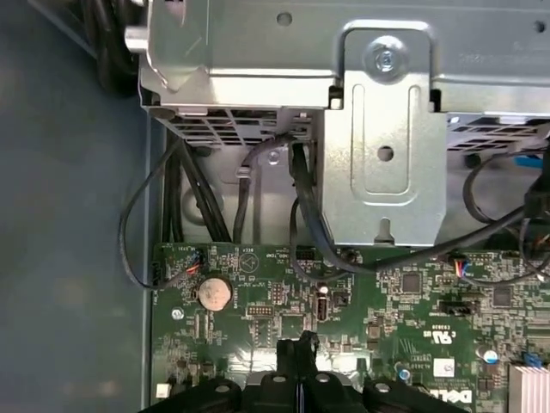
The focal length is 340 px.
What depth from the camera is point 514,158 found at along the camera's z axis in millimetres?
208

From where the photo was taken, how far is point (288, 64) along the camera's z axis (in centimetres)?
13.3

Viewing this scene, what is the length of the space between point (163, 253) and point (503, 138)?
20.4 centimetres

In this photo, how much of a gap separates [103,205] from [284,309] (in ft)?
0.40

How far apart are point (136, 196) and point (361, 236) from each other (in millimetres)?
121

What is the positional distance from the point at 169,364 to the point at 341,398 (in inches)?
6.03

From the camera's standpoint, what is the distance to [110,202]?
164mm

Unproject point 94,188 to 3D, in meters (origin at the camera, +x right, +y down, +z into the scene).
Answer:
(-0.079, -0.010, 0.149)

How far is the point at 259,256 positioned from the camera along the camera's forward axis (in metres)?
0.21

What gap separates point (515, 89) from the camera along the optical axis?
134 mm

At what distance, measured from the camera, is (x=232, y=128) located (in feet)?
0.57

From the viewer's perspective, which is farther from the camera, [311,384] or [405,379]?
[405,379]

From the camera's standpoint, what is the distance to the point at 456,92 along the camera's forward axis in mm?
134

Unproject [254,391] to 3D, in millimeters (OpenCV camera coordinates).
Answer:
(-6, 52, 98)

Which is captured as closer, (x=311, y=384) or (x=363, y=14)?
(x=311, y=384)

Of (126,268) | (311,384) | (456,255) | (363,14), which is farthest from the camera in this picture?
(456,255)

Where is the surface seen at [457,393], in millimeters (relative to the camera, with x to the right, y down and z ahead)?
(117, 116, 214)

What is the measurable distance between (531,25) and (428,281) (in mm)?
143

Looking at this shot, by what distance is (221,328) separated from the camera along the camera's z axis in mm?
214

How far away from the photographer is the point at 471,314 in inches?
8.39

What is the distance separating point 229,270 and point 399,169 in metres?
0.12

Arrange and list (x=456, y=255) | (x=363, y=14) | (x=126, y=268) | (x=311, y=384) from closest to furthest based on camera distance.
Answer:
(x=311, y=384)
(x=363, y=14)
(x=126, y=268)
(x=456, y=255)
